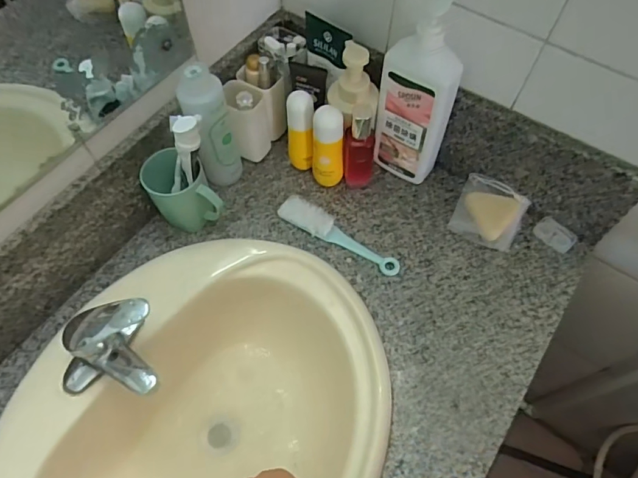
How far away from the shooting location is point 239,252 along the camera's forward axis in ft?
2.216

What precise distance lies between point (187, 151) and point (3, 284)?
0.272 m

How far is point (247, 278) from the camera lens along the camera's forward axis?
2.151ft

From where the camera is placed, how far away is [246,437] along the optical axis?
0.686 m

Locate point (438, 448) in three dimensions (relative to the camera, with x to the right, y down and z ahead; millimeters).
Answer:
(145, 256, 560)

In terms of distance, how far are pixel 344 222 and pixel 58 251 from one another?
39.8 cm

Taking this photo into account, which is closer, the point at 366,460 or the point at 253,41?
the point at 366,460

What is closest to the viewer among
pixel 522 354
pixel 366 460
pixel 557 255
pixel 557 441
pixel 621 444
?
pixel 366 460

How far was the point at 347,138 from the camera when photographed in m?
0.665

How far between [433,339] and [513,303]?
127mm

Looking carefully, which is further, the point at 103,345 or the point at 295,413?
the point at 295,413

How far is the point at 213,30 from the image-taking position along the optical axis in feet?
2.464

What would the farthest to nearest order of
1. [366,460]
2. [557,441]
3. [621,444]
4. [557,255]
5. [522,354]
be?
[557,441] > [621,444] > [557,255] > [522,354] > [366,460]

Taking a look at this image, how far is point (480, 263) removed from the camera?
0.676 meters

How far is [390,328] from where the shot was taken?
0.634 m

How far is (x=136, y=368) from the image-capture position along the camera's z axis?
57.9 centimetres

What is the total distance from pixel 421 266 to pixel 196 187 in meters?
0.344

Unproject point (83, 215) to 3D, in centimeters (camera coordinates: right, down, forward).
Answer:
(-30.8, -3.1, 60.1)

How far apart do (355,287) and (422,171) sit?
0.215 meters

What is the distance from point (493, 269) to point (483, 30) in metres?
0.325

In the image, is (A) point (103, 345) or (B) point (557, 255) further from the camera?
(B) point (557, 255)

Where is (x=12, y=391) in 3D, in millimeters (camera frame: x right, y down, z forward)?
(-399, 199, 598)

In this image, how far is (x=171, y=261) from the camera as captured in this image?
681 millimetres
